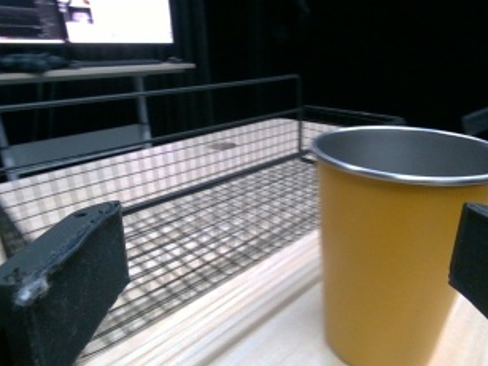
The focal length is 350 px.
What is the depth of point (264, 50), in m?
1.69
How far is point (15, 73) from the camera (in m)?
1.30
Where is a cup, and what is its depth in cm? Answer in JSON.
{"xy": [380, 290], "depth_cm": 14.8}
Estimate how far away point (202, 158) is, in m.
0.53
